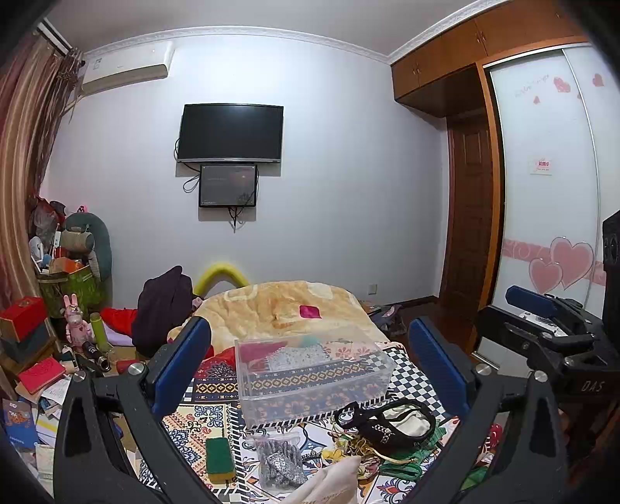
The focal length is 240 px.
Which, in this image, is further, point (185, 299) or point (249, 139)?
point (249, 139)

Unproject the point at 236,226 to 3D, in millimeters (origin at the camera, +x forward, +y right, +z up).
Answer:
(1624, -524, 168)

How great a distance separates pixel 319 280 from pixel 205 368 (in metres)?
1.457

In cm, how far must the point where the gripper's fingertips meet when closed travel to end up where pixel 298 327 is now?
71.0

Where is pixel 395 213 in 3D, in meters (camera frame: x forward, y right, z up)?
(2.037, 0.765, 0.333)

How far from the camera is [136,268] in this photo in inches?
55.65

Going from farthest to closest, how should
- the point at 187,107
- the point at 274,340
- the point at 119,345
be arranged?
the point at 187,107 > the point at 119,345 > the point at 274,340

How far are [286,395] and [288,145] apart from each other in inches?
65.71

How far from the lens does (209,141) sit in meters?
1.387

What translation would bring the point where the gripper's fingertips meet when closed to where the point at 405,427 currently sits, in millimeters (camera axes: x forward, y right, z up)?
(108, 130, -207)

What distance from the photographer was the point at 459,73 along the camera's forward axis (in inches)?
43.42

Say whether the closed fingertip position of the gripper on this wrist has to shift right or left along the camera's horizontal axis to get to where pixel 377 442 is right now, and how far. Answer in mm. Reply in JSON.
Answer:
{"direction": "right", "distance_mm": 84}

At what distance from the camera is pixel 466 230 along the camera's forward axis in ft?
6.414

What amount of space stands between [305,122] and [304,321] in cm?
147.1

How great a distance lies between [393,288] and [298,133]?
63.75 inches

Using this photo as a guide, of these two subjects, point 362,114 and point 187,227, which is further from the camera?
point 362,114

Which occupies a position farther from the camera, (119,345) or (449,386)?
(119,345)

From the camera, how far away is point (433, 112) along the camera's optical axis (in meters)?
1.943

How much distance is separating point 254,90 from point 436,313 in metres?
2.606

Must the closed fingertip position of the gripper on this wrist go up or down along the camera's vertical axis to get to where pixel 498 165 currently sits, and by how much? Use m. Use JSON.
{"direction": "up", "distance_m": 0.532}

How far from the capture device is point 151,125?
1.270 metres

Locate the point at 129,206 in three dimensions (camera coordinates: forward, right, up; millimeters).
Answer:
(1326, -1299, 315)

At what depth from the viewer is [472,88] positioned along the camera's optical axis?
4.065 feet

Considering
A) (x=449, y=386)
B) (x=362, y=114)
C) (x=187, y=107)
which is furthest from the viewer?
(x=362, y=114)

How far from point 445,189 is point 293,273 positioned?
70.04 inches

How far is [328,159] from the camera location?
175.4cm

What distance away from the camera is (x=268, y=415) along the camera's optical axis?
0.959 feet
